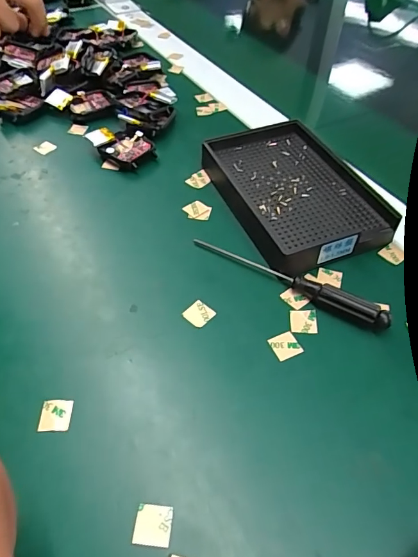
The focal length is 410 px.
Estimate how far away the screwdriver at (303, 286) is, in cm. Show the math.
Opposite edges: (194, 244), (391, 322)
Actual size parallel to the image plane ~ 13.4 cm
Size in the image = sqrt((391 - 194)**2 + (322 - 244)**2) = 212 px
Distance = focal length * actual size / size in the image = 410 * 13.4 / 212 = 25.9 cm
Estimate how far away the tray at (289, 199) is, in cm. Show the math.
Opposite edges: (202, 145), (392, 238)
Actual size parallel to the image plane ~ 15.9 cm
Size in the image = sqrt((392 - 202)**2 + (238 - 145)**2) = 212 px
Distance = focal length * actual size / size in the image = 410 * 15.9 / 212 = 30.8 cm
